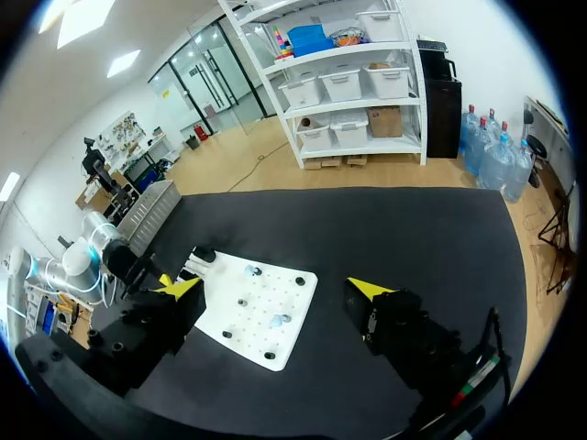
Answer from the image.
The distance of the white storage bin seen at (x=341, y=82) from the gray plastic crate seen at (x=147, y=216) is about 137.2 cm.
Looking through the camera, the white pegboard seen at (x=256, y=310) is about 27.2 cm away.
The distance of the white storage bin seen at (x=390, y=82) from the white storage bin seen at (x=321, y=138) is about 75.9 cm.
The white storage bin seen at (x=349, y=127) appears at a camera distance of 133.5 cm.
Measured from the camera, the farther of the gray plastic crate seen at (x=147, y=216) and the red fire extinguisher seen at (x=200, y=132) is the red fire extinguisher.
